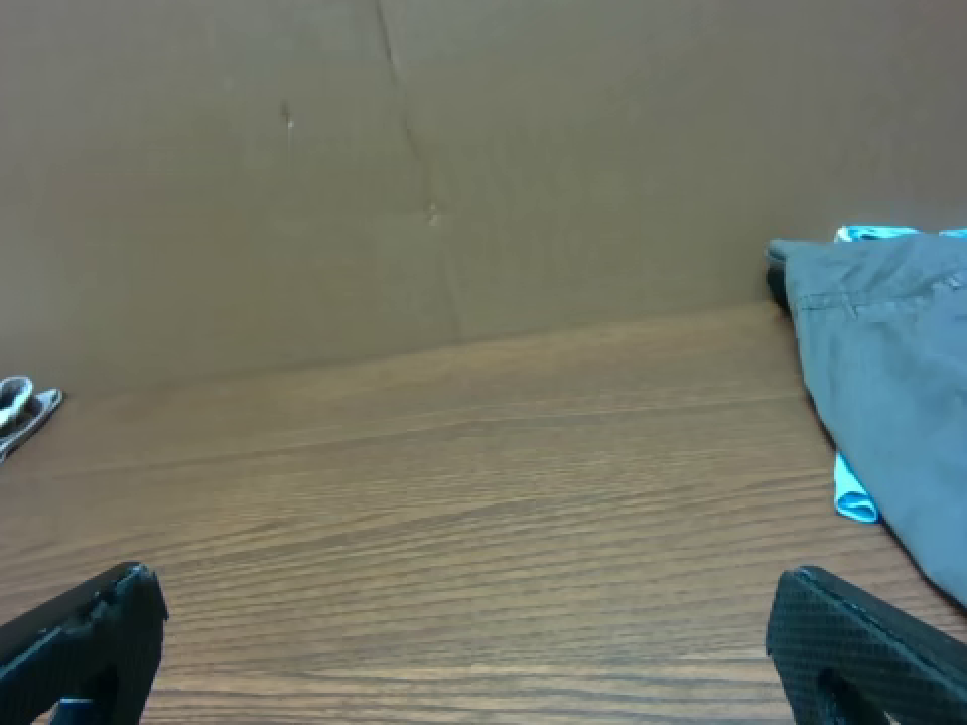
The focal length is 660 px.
Exercise: find the lateral displacement from the fingertips to the grey cloth near (957,329). Use centimetres. Count right as positive.
29.1
State whether the light blue garment near (855,502) appears left or right of the gripper.
right
What is the depth gap between the gripper fingertips and the light blue garment near (855,502), along the approach direction only? Use centimetres.
21.0
